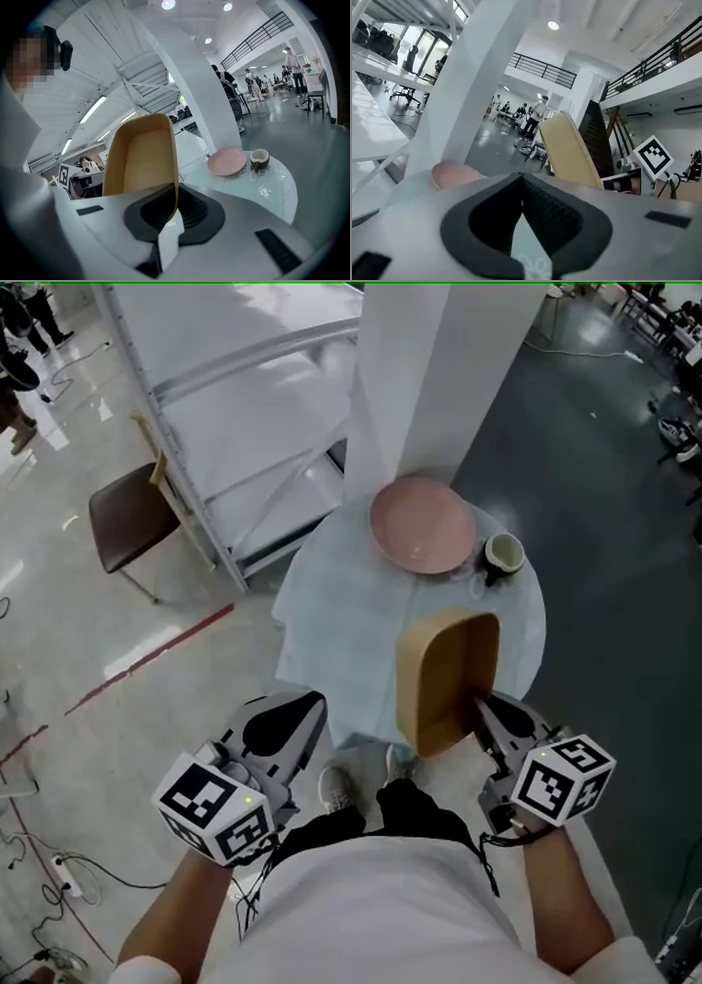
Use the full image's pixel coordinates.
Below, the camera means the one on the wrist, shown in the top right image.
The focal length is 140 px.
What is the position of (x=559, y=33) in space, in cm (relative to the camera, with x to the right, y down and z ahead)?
(171.2, -517.7, 550.1)

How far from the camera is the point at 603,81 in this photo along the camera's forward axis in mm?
5660

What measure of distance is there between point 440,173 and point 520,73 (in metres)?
6.462

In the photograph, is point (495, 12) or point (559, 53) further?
point (559, 53)

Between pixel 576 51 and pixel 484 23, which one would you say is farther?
pixel 576 51

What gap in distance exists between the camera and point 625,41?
16.134ft

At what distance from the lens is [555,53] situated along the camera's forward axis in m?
5.762

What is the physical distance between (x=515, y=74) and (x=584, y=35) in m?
4.056

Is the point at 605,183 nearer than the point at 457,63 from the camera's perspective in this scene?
Yes

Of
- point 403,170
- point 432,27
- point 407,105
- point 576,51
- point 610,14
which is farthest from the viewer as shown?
point 576,51

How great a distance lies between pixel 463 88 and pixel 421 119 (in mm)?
297

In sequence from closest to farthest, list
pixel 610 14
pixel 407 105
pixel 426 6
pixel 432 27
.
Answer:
pixel 426 6
pixel 432 27
pixel 407 105
pixel 610 14

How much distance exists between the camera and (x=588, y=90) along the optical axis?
89.44 inches

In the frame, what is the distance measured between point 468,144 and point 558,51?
6.785 m

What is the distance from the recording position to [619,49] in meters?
5.199

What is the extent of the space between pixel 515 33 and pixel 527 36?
6.886 m

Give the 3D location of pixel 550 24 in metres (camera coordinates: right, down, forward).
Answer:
(1.118, -5.039, 4.757)

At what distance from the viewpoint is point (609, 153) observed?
11.682 ft

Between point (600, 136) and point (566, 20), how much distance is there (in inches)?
232.03

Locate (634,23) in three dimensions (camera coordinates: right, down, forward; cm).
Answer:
(460.8, -447.8, 362.0)

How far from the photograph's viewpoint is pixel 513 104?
5.918 metres

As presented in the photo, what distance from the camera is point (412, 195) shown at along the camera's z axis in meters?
0.387

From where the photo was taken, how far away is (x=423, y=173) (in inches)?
19.55
